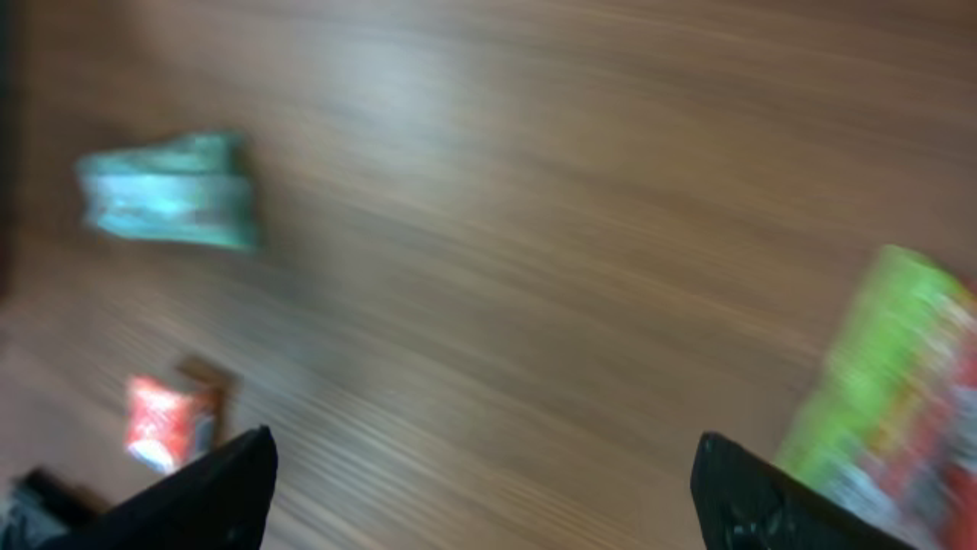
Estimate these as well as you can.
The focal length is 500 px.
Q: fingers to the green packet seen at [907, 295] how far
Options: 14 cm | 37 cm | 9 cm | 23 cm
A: 23 cm
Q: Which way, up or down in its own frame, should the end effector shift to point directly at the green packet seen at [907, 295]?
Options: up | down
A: down
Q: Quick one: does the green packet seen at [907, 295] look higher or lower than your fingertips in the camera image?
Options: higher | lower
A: higher
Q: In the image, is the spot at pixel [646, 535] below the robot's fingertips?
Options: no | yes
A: yes
